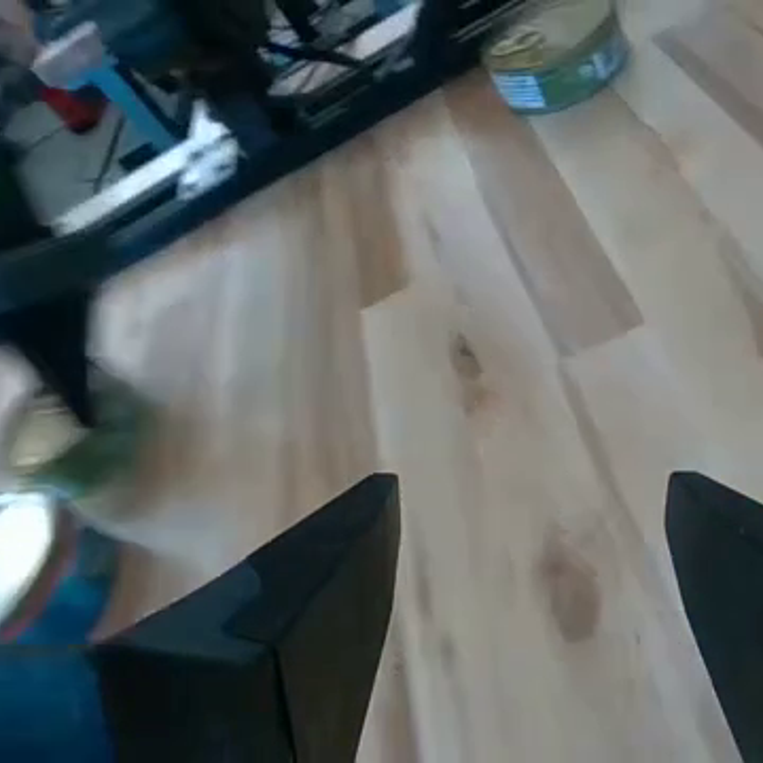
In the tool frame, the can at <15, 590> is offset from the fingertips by 215 millimetres to the left, 131 millimetres down and 154 millimetres forward.
